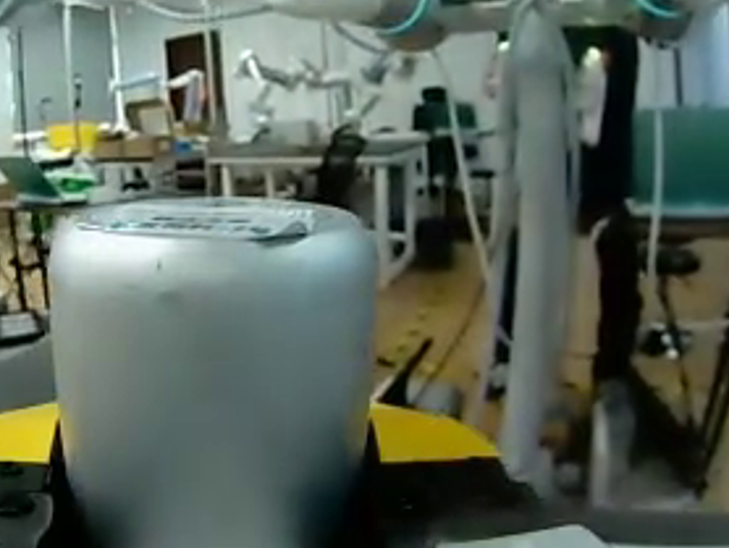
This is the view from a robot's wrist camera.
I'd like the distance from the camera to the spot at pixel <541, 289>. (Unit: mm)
About 988mm.

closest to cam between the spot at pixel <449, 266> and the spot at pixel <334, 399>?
Pretty sure it's the spot at pixel <334, 399>.

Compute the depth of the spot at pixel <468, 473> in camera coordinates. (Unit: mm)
The spot at pixel <468, 473> sits about 88mm away.

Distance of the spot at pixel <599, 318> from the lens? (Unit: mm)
Roughly 1878mm from the viewpoint.

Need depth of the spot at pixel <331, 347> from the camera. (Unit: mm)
About 75mm from the camera.

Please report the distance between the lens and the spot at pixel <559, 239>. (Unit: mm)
I'd estimate 962mm.

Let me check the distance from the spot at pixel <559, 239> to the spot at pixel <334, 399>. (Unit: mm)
Straight line: 956mm.

